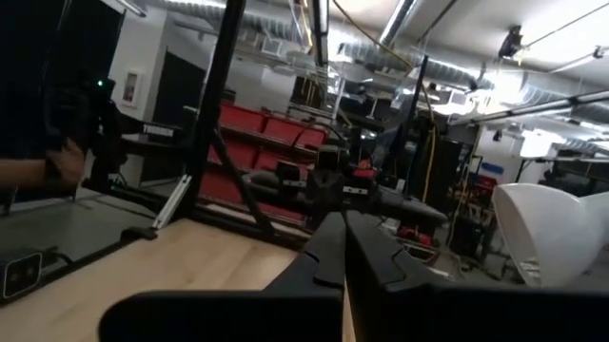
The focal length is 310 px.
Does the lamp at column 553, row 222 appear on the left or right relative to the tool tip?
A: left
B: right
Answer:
B
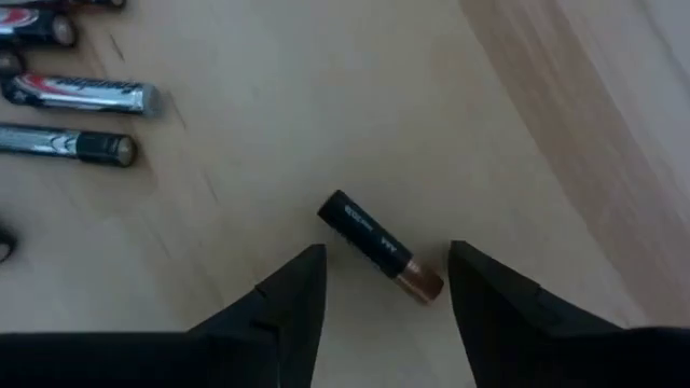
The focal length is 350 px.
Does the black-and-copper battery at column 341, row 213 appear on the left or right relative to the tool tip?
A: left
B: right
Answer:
A
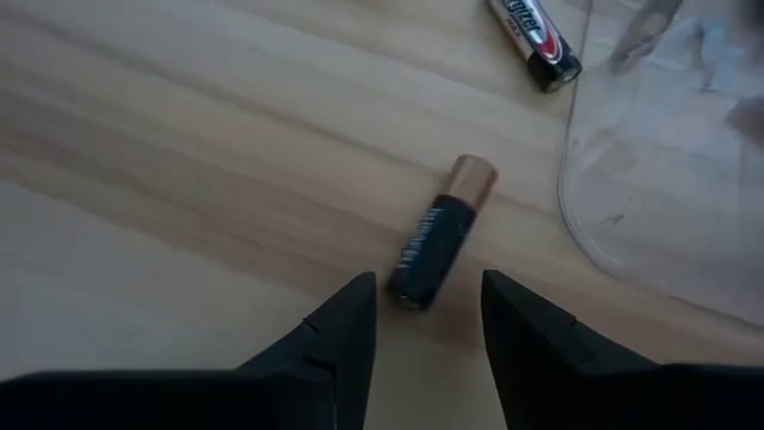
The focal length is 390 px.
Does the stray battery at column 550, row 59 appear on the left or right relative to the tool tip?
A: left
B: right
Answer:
B
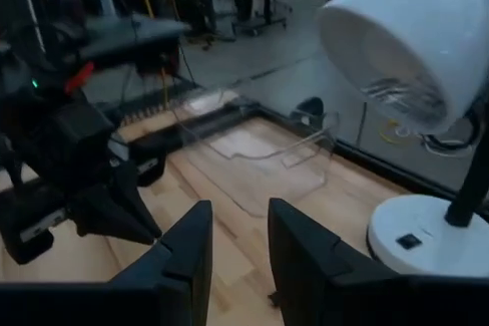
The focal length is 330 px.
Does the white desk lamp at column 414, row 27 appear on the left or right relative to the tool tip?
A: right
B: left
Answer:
A
